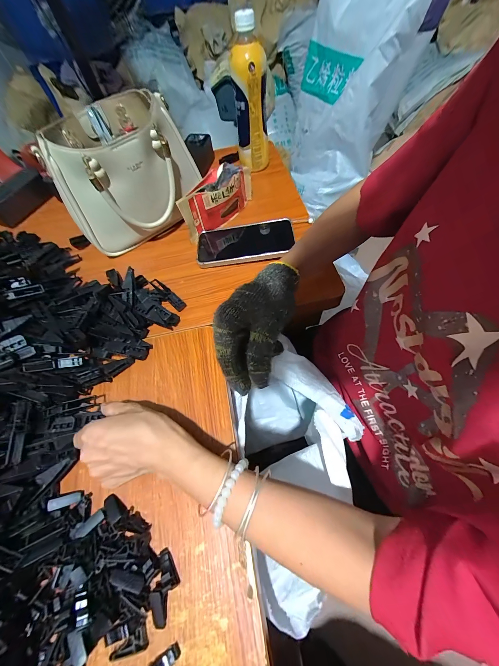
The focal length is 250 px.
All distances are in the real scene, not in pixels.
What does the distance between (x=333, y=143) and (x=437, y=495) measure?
3.283 ft

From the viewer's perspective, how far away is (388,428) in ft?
0.950

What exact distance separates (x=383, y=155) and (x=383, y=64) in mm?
702

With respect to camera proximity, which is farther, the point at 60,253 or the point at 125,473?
the point at 60,253

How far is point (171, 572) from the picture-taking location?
0.757 ft

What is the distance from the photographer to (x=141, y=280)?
41.0 cm

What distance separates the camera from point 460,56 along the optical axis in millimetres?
1245

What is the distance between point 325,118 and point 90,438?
1.043m

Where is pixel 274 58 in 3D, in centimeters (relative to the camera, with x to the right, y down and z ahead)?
(12.5, -137.8, 124.1)

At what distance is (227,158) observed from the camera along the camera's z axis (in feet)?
1.851

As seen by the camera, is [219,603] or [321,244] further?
[321,244]

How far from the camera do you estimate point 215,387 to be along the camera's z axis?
0.321 m

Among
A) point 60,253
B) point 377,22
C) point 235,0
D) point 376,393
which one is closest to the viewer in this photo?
point 376,393

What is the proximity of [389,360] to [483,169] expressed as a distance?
183 mm

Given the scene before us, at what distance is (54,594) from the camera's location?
0.749ft

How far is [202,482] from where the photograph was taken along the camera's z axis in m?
0.223

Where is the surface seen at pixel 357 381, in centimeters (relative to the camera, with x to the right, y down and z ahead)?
(14.3, 6.3, 32.5)

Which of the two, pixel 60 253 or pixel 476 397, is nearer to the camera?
pixel 476 397

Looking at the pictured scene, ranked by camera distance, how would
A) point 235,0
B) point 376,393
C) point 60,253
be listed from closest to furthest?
point 376,393
point 60,253
point 235,0

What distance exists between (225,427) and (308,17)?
1.896 m

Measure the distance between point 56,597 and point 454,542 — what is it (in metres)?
0.332

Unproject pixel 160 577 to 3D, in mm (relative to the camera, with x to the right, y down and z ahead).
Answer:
(-83, 229, 231)

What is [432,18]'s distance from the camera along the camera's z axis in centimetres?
56.0
